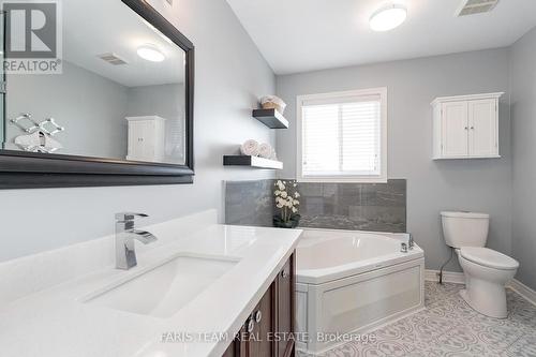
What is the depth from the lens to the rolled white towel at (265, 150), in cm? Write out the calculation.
Edge pixels: (266, 142), (266, 158)
Real size parallel to the image plane ≈ 14.4 cm
Size in the image = 158 - 142 = 16 px
Focal length ≈ 250 px
Depth = focal length × real size / size in the image = 250 × 14.4 / 16 = 225.0 cm
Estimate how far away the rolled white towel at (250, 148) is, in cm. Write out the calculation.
Edge pixels: (240, 147), (259, 147)
Real size parallel to the image plane ≈ 16.1 cm
Size in the image = 259 - 240 = 19 px
Depth = focal length × real size / size in the image = 250 × 16.1 / 19 = 211.8 cm
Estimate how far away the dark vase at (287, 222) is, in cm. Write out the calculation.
Edge pixels: (272, 222), (299, 221)
Real size parallel to the image plane ≈ 32.3 cm
Size in the image = √((299 - 272)² + (222 - 221)²) = 27 px
Depth = focal length × real size / size in the image = 250 × 32.3 / 27 = 299.1 cm
